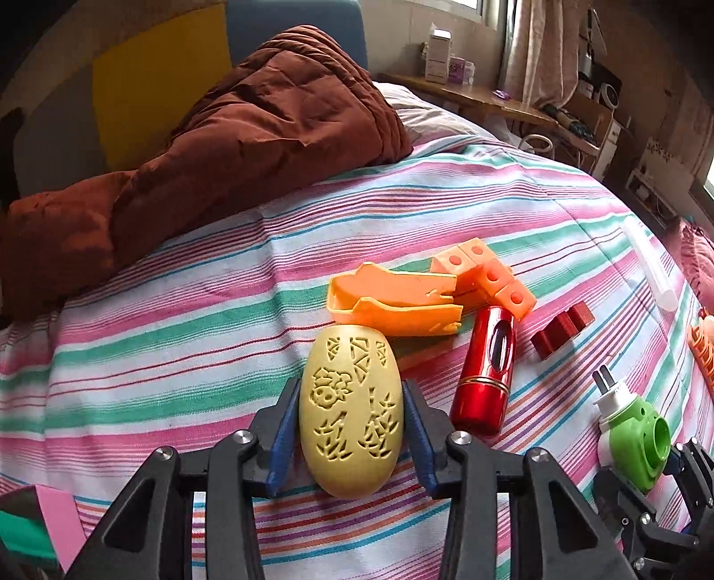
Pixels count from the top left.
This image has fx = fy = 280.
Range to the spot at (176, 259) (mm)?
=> The spot at (176, 259) sits about 172 mm away.
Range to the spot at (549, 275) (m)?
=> Close to 0.17 m.
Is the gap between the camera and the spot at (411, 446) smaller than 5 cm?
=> no
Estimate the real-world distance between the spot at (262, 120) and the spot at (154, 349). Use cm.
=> It's about 20 cm.
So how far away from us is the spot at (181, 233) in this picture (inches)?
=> It's 7 in away.
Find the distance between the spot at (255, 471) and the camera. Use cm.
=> Around 7 cm.
